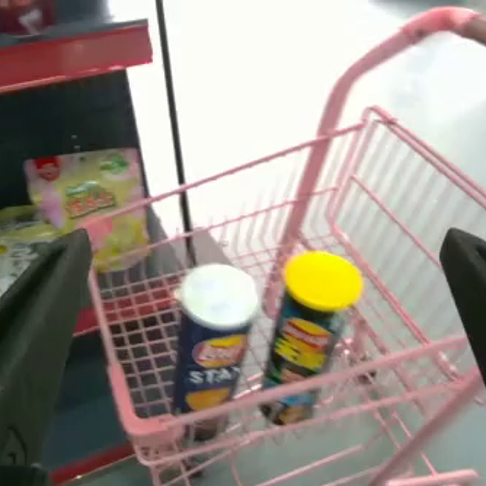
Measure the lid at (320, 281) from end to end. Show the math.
Real size ≈ 6.2 cm
Edges: (285, 281), (361, 281)
Size in pixels = 361 - 285 = 76 px
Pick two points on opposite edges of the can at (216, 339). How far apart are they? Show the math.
Real size ≈ 5.5 cm
Edges: (178, 338), (247, 341)
Size in pixels = √((247 - 178)² + (341 - 338)²) = 69 px
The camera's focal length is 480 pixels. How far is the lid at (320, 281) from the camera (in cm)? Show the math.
Depth = focal length × real size / size in pixels = 480 × 6.2 / 76 = 39.2 cm
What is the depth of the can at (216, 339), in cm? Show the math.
Depth = focal length × real size / size in pixels = 480 × 5.5 / 69 = 38.3 cm
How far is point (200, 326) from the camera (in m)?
0.36
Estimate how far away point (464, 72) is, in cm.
244.8
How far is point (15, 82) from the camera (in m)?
0.47
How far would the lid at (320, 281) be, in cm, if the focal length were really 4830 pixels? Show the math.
Depth = focal length × real size / size in pixels = 4830 × 6.2 / 76 = 394.0 cm
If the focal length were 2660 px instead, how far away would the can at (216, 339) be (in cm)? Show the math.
Depth = focal length × real size / size in pixels = 2660 × 5.5 / 69 = 212.0 cm
